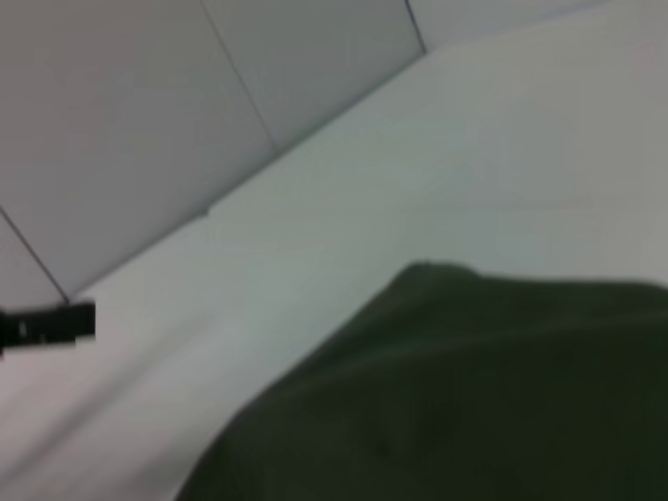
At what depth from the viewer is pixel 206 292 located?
625 millimetres

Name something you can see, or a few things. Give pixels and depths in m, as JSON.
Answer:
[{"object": "shirt", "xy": [470, 407], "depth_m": 0.301}]

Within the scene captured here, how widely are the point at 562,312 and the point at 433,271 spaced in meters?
0.12

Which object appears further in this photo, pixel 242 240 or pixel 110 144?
pixel 110 144

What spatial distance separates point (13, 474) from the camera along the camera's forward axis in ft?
1.53

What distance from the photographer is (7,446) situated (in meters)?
0.51

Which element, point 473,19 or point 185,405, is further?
point 473,19

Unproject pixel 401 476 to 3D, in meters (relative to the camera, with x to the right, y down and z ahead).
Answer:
(0.027, 0.100, 0.284)

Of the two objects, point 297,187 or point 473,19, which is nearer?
point 297,187

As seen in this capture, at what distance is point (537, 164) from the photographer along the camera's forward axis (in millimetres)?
549

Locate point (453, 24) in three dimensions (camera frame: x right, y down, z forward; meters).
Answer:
(0.200, -0.403, 1.126)

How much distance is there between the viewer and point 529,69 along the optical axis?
825mm

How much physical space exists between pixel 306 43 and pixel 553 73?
430mm

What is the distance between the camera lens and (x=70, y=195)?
803mm

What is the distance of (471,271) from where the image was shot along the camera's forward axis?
428mm

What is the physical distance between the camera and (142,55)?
0.86 meters

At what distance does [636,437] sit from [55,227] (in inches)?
28.53

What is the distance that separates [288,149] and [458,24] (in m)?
0.39
